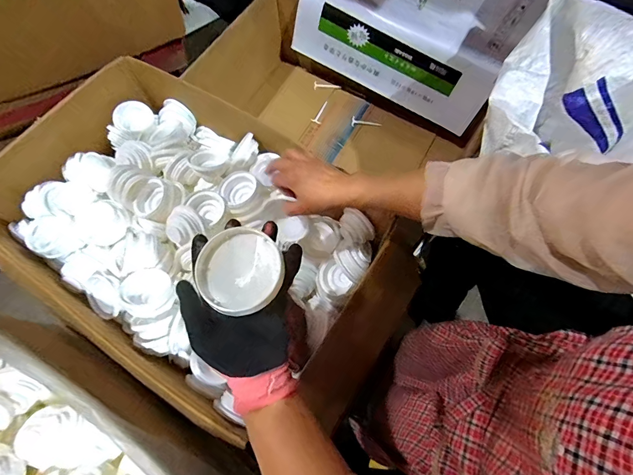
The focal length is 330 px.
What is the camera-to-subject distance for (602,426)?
20.6cm

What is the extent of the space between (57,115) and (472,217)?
0.82 meters

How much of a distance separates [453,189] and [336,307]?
0.35 meters

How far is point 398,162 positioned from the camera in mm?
1071

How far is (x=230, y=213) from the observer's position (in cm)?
65.8

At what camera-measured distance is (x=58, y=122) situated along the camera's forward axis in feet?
2.31

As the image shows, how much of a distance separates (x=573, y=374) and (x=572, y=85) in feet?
2.25

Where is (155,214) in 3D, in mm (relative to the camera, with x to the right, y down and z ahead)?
(-315, -45, 650)

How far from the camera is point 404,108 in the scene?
1.01 meters

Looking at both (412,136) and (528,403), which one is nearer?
(528,403)

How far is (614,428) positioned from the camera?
19.9 centimetres

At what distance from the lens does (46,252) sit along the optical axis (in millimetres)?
624

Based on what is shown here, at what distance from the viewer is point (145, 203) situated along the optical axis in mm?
650

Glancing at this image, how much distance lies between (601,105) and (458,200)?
1.838 feet

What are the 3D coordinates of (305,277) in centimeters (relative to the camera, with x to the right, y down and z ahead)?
(-2.1, 7.8, 65.9)

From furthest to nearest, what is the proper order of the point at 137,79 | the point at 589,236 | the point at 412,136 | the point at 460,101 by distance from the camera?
the point at 412,136
the point at 460,101
the point at 137,79
the point at 589,236

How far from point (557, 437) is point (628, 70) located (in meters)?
0.74

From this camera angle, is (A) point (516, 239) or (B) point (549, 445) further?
(A) point (516, 239)

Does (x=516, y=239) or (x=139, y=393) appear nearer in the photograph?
(x=516, y=239)

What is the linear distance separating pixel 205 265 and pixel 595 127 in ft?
2.73

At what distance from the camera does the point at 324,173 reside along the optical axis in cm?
46.4

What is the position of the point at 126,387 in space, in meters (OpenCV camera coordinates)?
(-0.309, 0.243, 0.540)

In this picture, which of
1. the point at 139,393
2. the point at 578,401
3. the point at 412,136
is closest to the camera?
the point at 578,401
